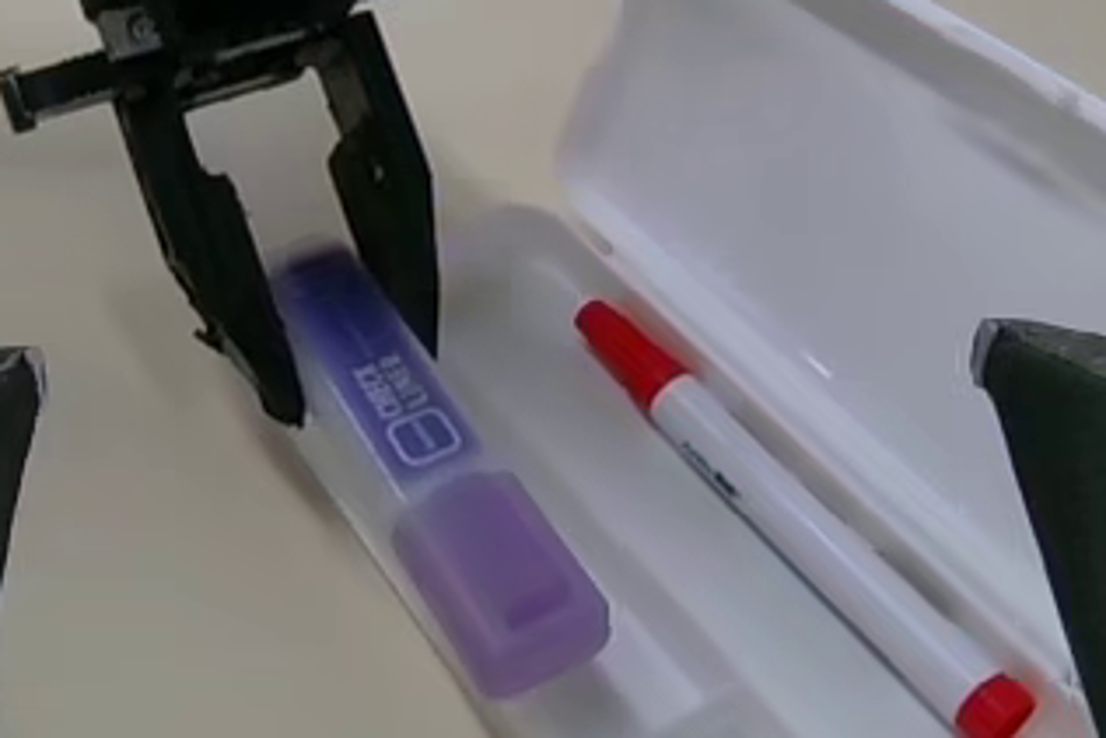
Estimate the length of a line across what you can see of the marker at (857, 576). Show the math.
Physical span ≈ 12.8 cm
Endpoints: (586, 306), (1014, 733)
Span in pixels = √((1014 − 586)² + (733 − 306)²) = 605 px
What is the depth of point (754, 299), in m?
0.310
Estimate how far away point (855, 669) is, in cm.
26.6
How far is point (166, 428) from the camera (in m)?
0.325
